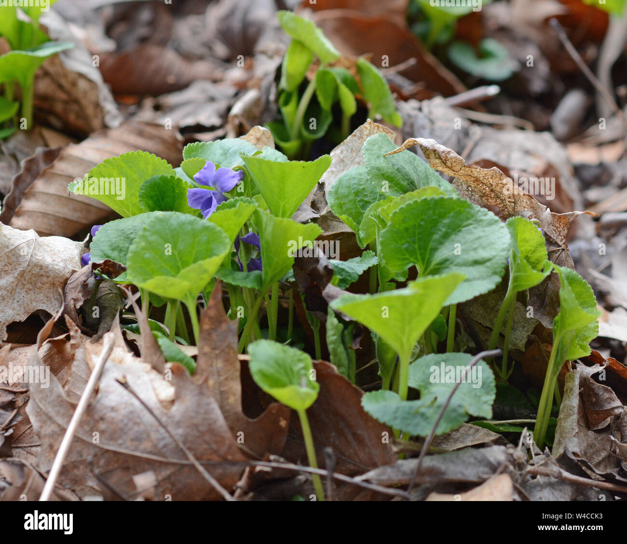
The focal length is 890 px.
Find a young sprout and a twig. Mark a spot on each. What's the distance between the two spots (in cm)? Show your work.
Young sprout: pixel (288, 386), depth ≈ 25.1 cm
Twig: pixel (77, 418), depth ≈ 27.4 cm
Difference across the image ≈ 6.7 cm
Depth difference = 27.4 - 25.1 = 2.3 cm
Straight-line distance = √(difference across the image² + depth difference²) = √(6.7² + 2.3²) = 7.1 cm
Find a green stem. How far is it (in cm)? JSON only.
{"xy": [546, 397], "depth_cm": 30.8}
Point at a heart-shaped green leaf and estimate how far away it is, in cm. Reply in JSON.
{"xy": [448, 244], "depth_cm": 28.3}
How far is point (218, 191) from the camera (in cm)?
30.8
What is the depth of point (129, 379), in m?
0.284
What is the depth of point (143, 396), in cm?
27.9
